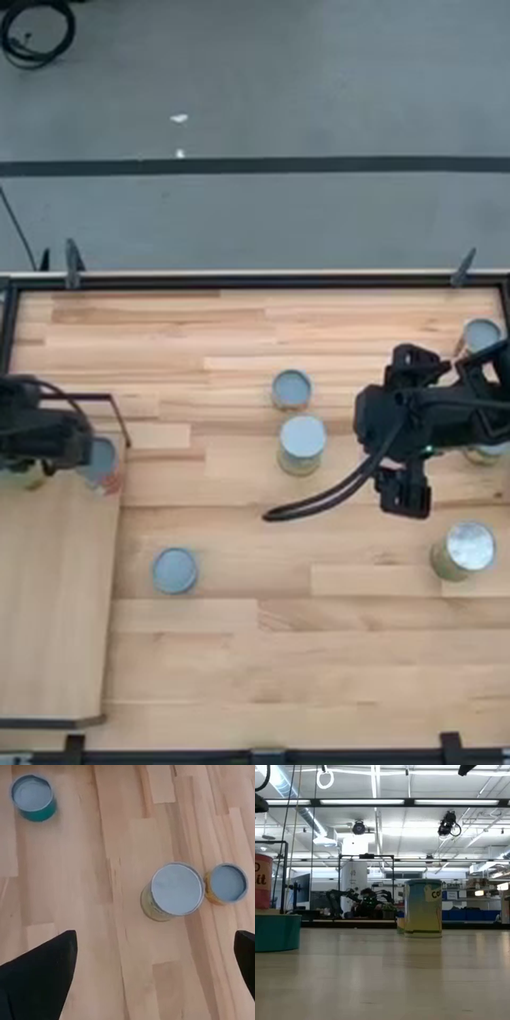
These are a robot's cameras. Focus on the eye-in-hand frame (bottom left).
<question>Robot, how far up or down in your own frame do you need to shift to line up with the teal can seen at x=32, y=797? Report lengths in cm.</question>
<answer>up 6.8 cm</answer>
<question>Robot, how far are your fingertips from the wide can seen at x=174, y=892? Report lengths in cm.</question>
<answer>approximately 20.5 cm</answer>
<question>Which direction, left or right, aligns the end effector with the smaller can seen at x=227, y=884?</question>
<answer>right</answer>
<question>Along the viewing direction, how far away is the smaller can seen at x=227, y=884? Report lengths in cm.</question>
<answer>approximately 39.5 cm</answer>
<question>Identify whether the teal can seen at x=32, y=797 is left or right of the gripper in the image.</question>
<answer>left</answer>
